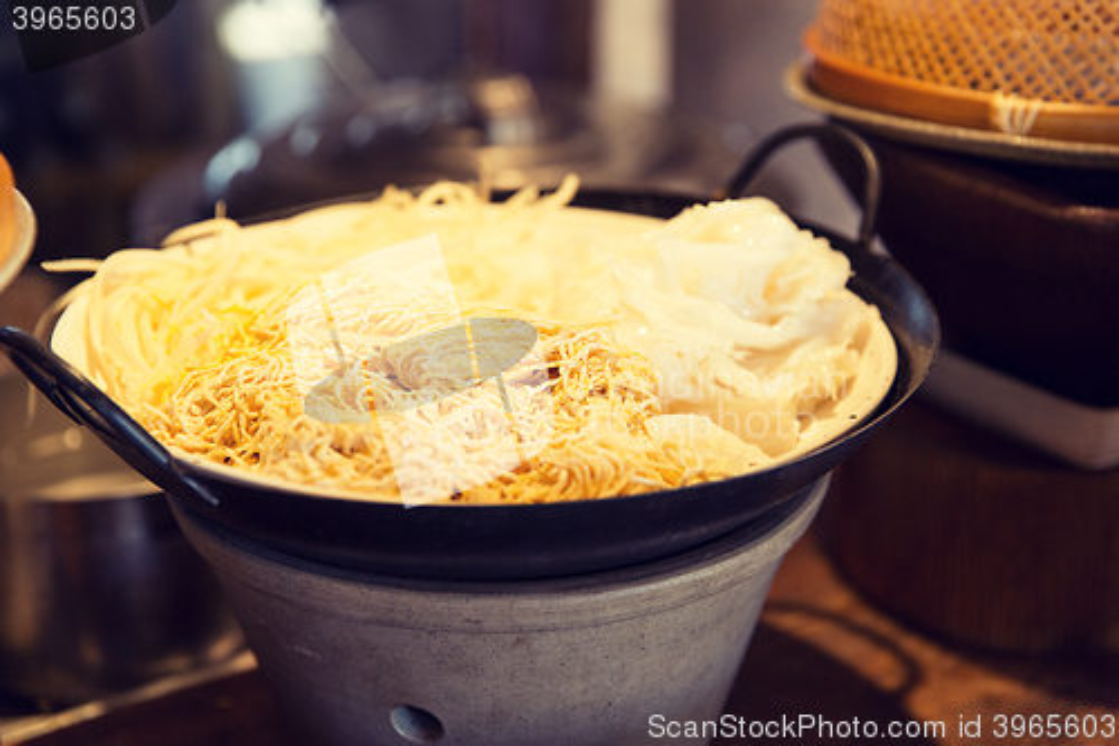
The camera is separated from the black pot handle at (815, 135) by 540 millimetres.
